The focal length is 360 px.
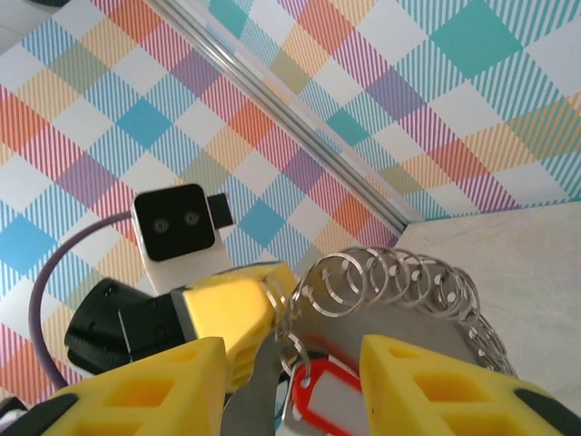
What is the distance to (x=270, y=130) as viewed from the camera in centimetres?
89.0

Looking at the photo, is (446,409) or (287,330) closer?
(446,409)

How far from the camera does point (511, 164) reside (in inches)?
23.49

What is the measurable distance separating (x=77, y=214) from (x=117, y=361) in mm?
595

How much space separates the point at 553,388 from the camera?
397mm

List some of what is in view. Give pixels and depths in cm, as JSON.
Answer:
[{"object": "red key", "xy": [329, 400], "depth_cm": 11.8}]

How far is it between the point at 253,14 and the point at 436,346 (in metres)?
0.735

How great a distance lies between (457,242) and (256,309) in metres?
0.677

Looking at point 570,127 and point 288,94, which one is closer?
point 570,127

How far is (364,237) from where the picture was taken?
950 mm

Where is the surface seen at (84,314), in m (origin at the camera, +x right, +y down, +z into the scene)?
(-0.138, 0.065, 0.242)

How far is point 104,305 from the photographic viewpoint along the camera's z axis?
0.822ft

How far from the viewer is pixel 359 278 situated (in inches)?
5.01

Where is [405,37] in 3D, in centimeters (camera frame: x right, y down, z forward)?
(17.9, -27.3, 53.4)

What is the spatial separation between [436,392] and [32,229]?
2.725 feet

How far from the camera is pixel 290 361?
125mm

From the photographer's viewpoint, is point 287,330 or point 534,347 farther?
point 534,347

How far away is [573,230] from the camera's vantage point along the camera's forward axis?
517 millimetres
